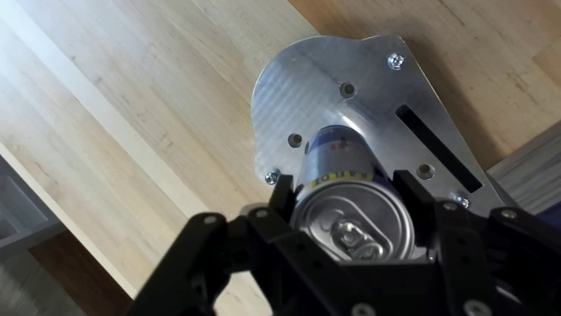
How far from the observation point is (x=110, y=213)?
17.70 inches

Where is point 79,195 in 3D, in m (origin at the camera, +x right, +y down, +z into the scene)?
(-0.293, 0.059, 0.461)

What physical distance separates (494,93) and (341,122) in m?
0.128

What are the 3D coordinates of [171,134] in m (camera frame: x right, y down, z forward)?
(-0.135, -0.023, 0.384)

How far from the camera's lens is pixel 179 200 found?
406 millimetres

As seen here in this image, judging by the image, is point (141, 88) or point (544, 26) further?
point (141, 88)

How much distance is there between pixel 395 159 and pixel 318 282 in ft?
0.769

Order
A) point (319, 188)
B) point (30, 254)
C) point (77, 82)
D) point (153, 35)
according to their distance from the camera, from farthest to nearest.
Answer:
point (30, 254) > point (77, 82) > point (153, 35) > point (319, 188)

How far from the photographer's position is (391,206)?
132 mm

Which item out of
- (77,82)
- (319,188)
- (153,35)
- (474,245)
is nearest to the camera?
(474,245)

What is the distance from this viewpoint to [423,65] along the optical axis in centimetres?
28.0

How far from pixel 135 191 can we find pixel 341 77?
308 millimetres

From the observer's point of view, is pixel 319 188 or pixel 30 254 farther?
pixel 30 254

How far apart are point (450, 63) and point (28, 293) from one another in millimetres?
2335

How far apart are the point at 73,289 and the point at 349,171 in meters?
1.854

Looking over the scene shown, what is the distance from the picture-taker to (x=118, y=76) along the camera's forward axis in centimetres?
38.6

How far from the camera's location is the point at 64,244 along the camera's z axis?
149.8 centimetres

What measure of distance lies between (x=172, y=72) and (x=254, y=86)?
0.113 metres

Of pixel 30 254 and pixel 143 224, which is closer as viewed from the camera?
pixel 143 224

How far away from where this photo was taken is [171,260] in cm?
9.4

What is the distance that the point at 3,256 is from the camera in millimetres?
901

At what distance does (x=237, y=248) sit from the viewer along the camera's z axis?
11.7cm

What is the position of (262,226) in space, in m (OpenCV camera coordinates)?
(-0.007, 0.024, 0.108)
